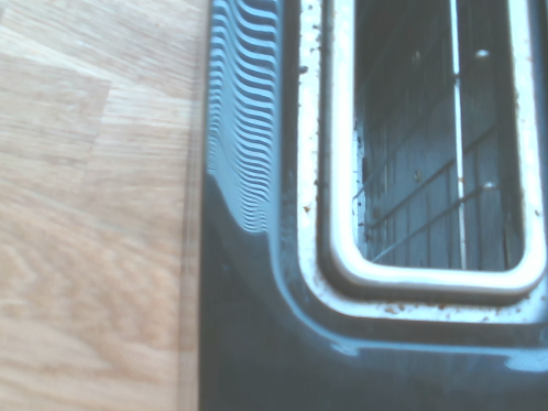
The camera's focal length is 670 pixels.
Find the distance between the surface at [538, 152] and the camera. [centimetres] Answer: Approximately 12.0cm.
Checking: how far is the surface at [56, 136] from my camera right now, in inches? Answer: Approximately 10.5in.
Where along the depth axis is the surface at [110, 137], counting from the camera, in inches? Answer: Approximately 10.6in.
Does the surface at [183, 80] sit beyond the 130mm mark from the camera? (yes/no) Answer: Yes.
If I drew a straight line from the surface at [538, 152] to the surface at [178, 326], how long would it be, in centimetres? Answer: Approximately 16.8cm.
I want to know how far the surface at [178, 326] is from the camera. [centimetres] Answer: Approximately 25.5cm.
